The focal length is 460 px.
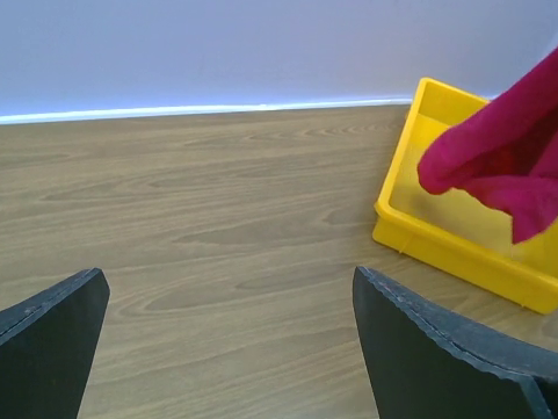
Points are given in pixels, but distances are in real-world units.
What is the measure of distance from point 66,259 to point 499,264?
0.45 m

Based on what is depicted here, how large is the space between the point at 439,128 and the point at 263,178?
1.177 ft

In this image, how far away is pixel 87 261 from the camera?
0.45m

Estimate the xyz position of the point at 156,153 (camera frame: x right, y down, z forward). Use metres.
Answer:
(-0.161, -0.073, 0.586)

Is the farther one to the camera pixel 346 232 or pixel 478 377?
pixel 346 232

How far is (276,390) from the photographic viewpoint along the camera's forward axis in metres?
0.40

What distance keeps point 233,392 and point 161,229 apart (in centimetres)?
19.9

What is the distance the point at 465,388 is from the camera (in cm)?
7.7

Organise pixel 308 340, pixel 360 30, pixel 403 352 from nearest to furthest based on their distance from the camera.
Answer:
pixel 403 352
pixel 308 340
pixel 360 30

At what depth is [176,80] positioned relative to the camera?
2.102 feet

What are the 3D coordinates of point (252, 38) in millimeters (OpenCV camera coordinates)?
(-38, -239, 643)

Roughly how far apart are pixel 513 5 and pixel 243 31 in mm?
474

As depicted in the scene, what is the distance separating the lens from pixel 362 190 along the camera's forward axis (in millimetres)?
626

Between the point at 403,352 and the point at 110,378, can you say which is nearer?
the point at 403,352

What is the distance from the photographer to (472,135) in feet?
1.52

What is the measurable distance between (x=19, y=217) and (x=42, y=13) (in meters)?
0.24

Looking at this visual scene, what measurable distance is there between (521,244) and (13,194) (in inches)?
25.08

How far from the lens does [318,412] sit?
1.296 feet

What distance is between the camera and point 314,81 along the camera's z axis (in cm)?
74.0

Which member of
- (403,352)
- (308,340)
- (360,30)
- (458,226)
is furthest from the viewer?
(360,30)

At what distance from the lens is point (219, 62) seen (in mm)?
647

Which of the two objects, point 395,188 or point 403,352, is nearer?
point 403,352

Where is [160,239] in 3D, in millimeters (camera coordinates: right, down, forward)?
(-130, 33, 488)
